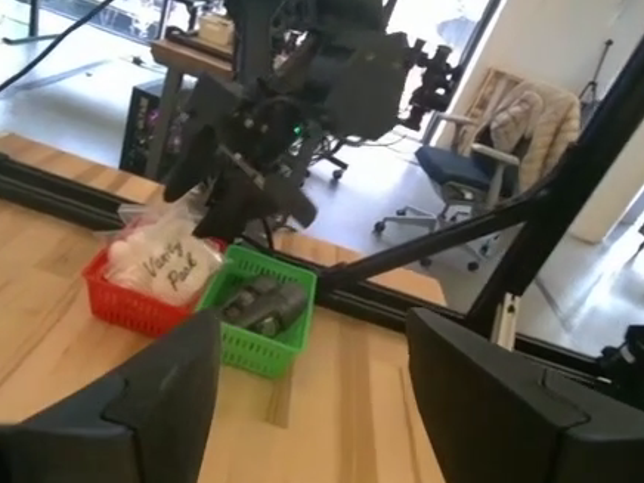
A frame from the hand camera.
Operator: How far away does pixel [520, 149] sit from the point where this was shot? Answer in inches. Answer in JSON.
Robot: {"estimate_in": 107.7}
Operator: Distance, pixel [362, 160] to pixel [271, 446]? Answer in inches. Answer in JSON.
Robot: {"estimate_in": 154.0}
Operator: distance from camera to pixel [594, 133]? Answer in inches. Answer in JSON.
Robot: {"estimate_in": 20.8}
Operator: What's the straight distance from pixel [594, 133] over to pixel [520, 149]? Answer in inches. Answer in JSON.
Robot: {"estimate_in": 93.7}
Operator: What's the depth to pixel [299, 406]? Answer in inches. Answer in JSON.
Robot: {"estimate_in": 18.7}
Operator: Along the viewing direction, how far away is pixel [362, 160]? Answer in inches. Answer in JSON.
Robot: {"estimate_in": 165.9}
